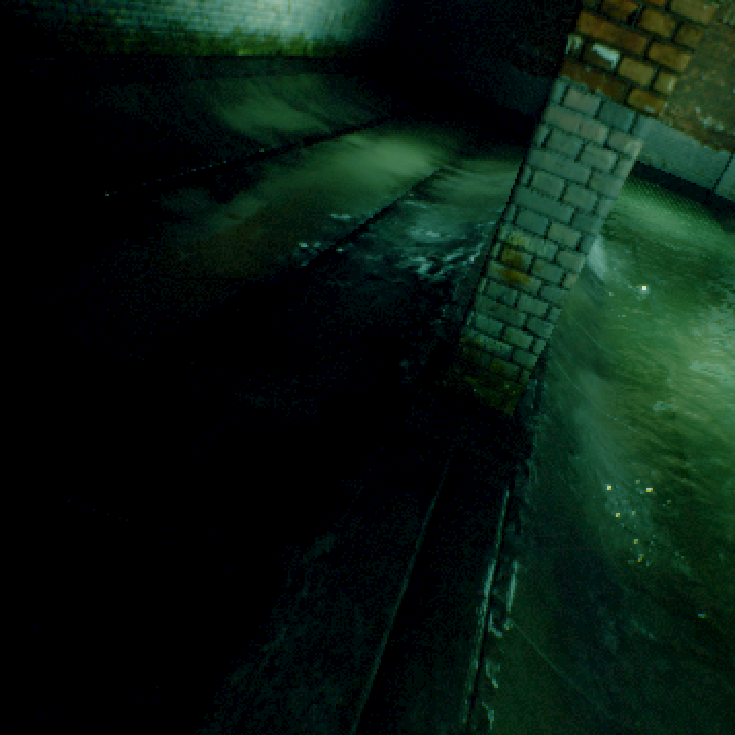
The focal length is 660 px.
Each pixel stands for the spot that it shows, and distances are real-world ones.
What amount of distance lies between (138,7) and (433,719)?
7649 millimetres

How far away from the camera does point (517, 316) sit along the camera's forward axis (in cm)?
309

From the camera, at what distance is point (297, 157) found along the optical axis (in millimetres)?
8730

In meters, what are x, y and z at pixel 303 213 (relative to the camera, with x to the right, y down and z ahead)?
(-0.62, -1.64, 7.04)

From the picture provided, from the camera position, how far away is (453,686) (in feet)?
7.33

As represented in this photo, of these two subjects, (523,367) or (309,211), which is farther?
(309,211)

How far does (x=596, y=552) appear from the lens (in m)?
3.35

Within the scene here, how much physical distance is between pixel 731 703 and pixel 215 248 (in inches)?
188

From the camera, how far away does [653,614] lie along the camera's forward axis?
3.19 metres

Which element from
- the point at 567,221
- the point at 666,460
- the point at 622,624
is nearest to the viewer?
the point at 567,221

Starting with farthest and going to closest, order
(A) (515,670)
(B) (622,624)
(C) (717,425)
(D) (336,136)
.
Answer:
1. (D) (336,136)
2. (C) (717,425)
3. (B) (622,624)
4. (A) (515,670)

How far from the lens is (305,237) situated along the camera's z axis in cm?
648

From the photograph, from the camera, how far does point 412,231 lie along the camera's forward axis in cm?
706

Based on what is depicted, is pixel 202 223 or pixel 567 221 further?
pixel 202 223

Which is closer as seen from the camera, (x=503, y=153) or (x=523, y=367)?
(x=523, y=367)

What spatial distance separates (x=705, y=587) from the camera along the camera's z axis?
3.49m

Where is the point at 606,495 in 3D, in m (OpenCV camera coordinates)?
(1.46, 0.77, 3.86)

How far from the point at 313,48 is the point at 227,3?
3342 mm

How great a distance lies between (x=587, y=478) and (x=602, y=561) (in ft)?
2.06

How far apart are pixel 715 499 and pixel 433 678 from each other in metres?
3.24

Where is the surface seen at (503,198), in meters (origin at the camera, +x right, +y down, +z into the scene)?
(1.84, -2.26, 8.49)

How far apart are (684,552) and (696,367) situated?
351 centimetres

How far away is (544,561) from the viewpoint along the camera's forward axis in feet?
9.75
